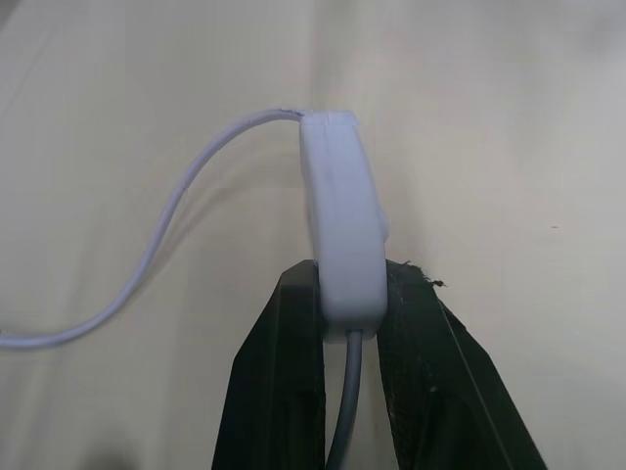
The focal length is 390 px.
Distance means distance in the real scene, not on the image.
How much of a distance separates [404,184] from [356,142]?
6.4 centimetres

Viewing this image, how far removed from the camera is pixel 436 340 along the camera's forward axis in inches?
2.57

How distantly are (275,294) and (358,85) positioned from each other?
5.37 inches

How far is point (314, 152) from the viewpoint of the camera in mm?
91

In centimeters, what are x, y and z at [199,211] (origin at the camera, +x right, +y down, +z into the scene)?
(-5.0, -1.1, 16.8)

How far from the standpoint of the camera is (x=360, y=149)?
9.1cm

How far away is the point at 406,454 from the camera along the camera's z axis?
0.07 metres

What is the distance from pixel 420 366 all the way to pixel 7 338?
0.18 metres

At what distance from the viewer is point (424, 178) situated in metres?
0.15

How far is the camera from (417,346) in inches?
2.55

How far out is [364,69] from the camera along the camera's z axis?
18.6cm

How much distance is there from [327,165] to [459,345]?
47 millimetres

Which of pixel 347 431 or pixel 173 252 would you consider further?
pixel 173 252

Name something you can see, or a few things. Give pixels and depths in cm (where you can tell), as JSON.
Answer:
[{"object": "thin white cord", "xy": [163, 225]}, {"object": "white oblong switch", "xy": [342, 225], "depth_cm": 8.0}]

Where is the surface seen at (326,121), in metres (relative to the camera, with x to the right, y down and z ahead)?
(0.003, -0.028, 0.095)

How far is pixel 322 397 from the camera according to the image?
0.06 meters

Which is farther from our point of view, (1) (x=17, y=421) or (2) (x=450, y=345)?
(1) (x=17, y=421)

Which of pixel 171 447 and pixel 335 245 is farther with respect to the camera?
pixel 171 447
